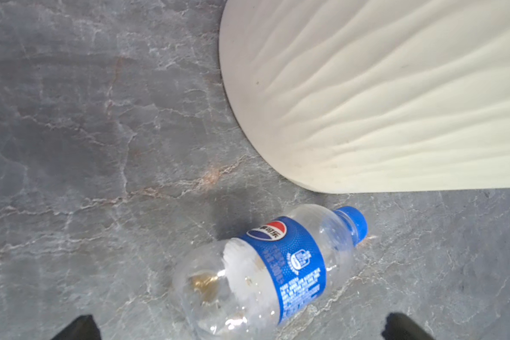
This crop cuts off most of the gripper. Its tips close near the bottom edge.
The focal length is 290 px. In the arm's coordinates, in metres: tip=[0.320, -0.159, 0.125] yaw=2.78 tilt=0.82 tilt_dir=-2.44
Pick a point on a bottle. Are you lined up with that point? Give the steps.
Bottle: at (245, 280)
Spot straight below the gripper: (153, 288)
Offset right in the picture ~ 0.036 m
Offset up in the picture ~ 0.008 m
Picture right, in the arm's axes = (cos(yaw), sin(yaw)) = (cos(2.78), sin(2.78)) = (-0.935, 0.354)
Picture up, in the arm's axes = (-sin(yaw), cos(yaw)) = (-0.354, -0.935)
Move = offset right * picture right + offset up * picture up = 0.036 * (-0.935, 0.354) + 0.008 * (-0.354, -0.935) = (-0.036, 0.005) m
New position = tip + move = (0.320, -0.159) + (-0.036, 0.005) = (0.284, -0.154) m
Length of the move = sqrt((-0.036)**2 + 0.005**2) = 0.036 m
Lined up (within 0.02 m)? 0.036 >= 0.02, so no
